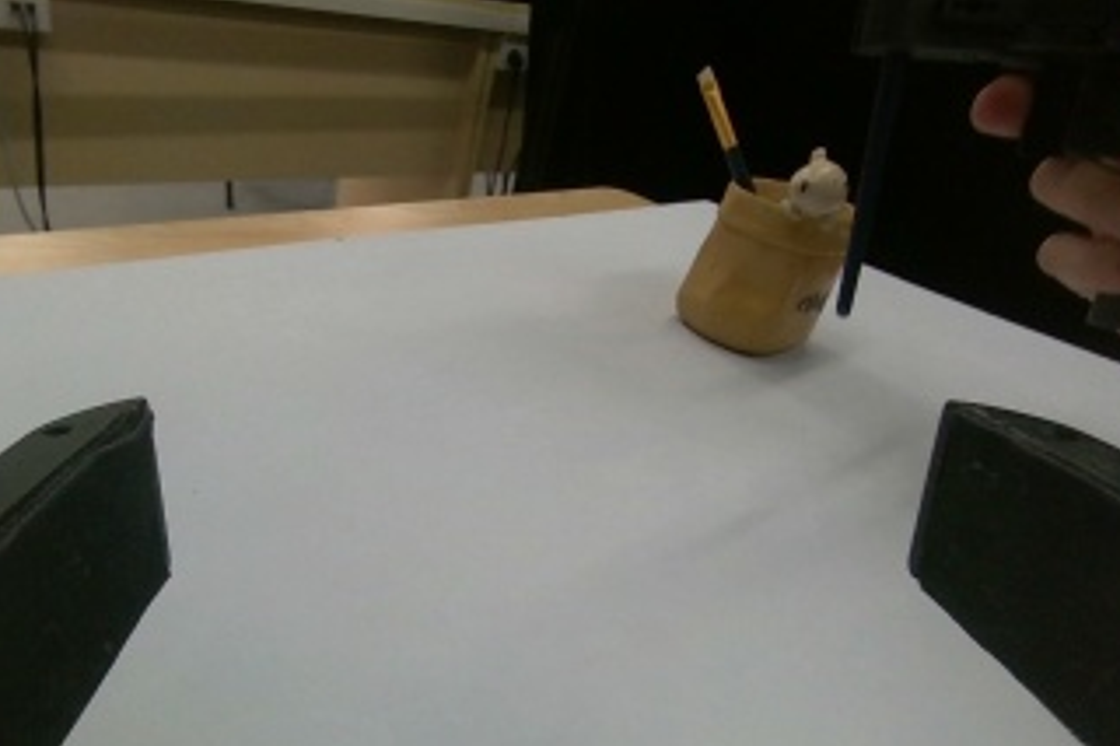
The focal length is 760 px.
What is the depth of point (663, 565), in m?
0.25
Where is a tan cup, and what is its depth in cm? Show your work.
Pixel: (764, 267)
Endpoints: (728, 347), (791, 214)
Size in the image = √((791 − 728)² + (347 − 214)²) = 147 px
True size ≈ 7.3 cm
Depth = focal length × true size / size in the image = 760 × 7.3 / 147 = 37.7 cm
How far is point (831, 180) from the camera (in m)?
0.36
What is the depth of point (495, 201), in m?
0.65
